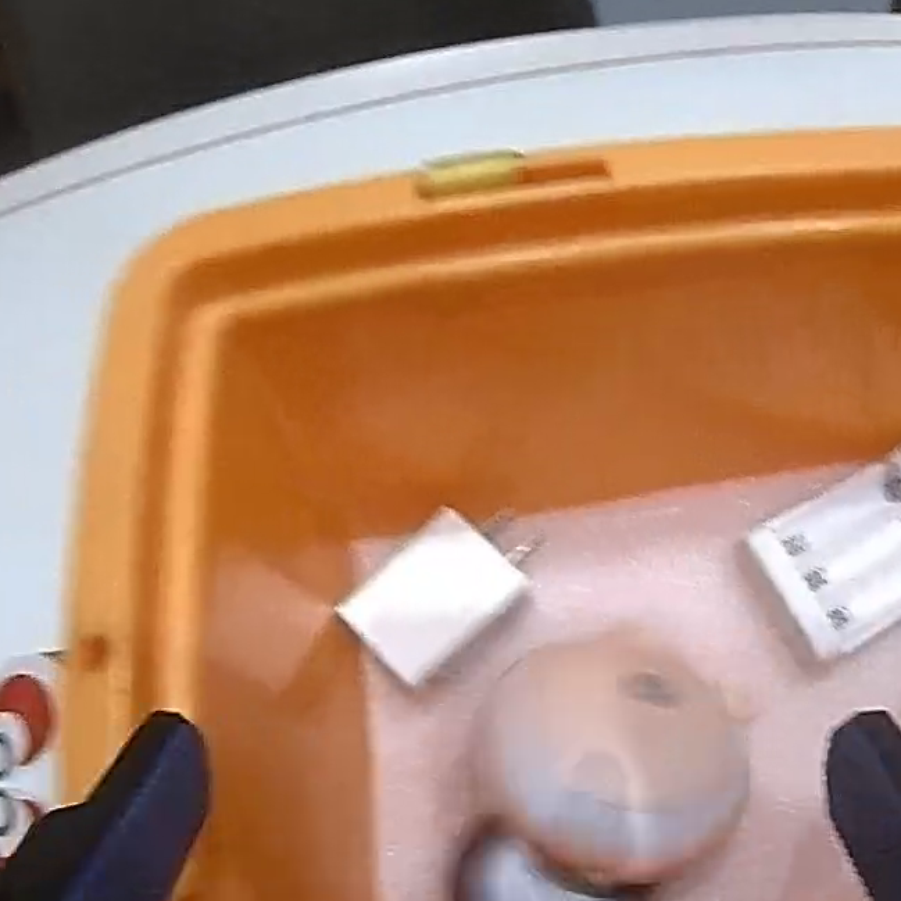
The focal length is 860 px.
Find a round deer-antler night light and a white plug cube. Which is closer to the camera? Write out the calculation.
Round deer-antler night light: pixel (612, 771), depth ≈ 19.2 cm
White plug cube: pixel (439, 611), depth ≈ 24.6 cm
Depths: 19.2 < 24.6
Closer to the camera: round deer-antler night light
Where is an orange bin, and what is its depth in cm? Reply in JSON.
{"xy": [140, 438], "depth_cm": 15.0}
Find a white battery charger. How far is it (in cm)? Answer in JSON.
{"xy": [869, 562], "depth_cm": 25.6}
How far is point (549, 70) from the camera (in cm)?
41.0
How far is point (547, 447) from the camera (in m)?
0.244
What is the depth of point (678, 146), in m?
0.171
